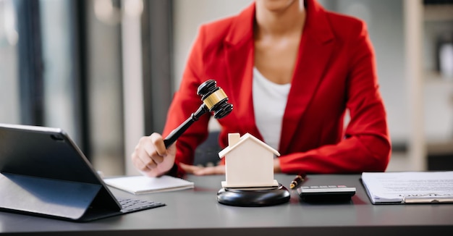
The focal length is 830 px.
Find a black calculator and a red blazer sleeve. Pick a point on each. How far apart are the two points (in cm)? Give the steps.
Black calculator: pixel (326, 193), depth ≈ 137.7 cm
Red blazer sleeve: pixel (360, 125), depth ≈ 188.8 cm
Gap across the image ≈ 17.7 cm
Depth gap = 188.8 - 137.7 = 51.1 cm
Total distance = sqrt(gap across the image^2 + depth gap^2) = sqrt(17.7^2 + 51.1^2) = 54.1 cm
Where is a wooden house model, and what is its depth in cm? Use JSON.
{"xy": [248, 162], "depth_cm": 140.4}
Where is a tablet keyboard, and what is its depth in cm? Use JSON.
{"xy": [137, 205], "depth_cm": 139.2}
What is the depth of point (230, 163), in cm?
140.6
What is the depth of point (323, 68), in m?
1.975
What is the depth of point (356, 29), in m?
2.015
